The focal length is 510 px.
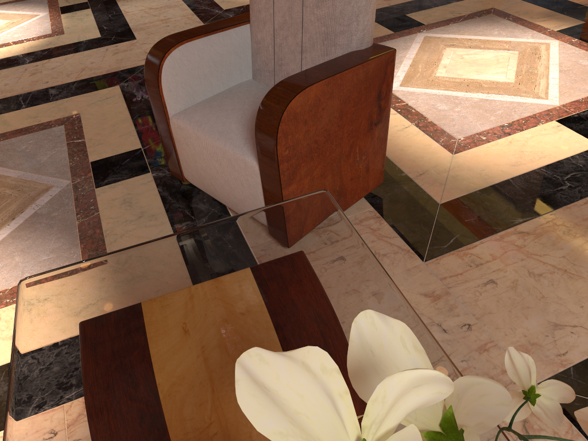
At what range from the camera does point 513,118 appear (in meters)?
2.37

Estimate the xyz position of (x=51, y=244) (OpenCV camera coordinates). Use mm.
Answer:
(-923, 169, 1941)

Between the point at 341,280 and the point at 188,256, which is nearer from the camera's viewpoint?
the point at 341,280

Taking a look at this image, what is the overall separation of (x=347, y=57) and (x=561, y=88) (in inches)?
58.0

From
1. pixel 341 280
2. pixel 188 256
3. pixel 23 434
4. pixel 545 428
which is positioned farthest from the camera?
pixel 545 428

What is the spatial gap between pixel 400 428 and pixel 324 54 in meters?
1.29

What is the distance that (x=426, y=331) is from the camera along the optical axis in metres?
0.90

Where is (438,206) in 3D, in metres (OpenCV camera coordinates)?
(0.54, 0.02, 1.92)

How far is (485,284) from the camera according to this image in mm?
1604

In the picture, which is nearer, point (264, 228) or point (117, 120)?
point (264, 228)

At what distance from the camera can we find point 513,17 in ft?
11.0

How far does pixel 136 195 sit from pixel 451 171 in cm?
131

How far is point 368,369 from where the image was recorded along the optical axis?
38cm

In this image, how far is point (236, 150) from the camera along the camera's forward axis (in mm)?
1688

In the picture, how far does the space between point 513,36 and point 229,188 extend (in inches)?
88.8

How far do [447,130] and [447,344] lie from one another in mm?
1186

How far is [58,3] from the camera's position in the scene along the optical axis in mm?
4570

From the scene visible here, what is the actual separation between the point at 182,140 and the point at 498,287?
3.99 ft

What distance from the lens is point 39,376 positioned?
0.90 m

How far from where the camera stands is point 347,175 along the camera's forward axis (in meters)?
1.79

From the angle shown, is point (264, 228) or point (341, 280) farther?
point (264, 228)

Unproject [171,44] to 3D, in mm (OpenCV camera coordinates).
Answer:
(-442, -561, 1835)

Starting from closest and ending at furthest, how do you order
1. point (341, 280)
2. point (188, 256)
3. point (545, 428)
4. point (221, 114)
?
point (341, 280) → point (188, 256) → point (545, 428) → point (221, 114)
